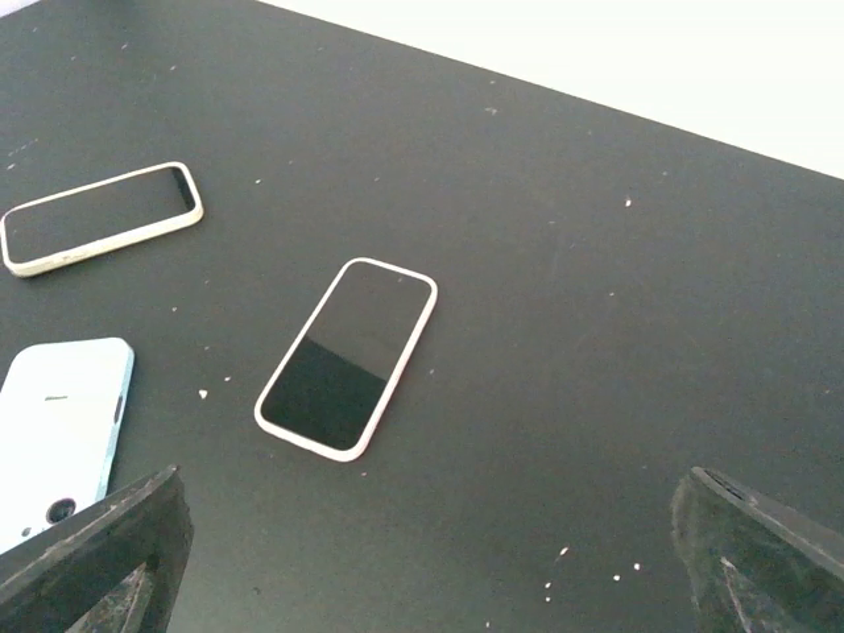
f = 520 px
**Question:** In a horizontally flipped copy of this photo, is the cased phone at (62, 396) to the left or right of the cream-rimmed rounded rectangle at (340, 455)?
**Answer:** right

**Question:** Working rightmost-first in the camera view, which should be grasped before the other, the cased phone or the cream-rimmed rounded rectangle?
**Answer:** the cream-rimmed rounded rectangle

